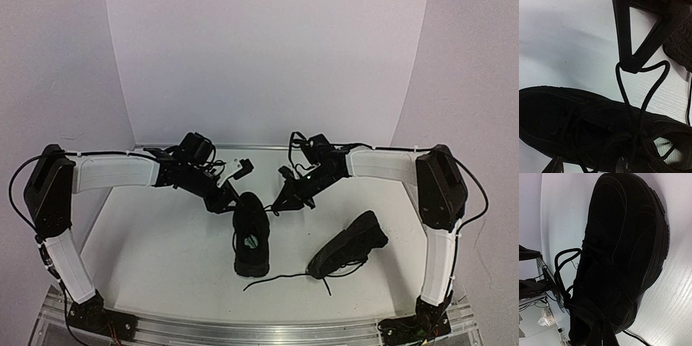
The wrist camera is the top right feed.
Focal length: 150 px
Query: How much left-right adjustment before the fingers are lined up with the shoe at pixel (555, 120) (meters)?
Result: 0.038 meters to the left.
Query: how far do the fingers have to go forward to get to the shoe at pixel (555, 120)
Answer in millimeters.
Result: About 61 millimeters.
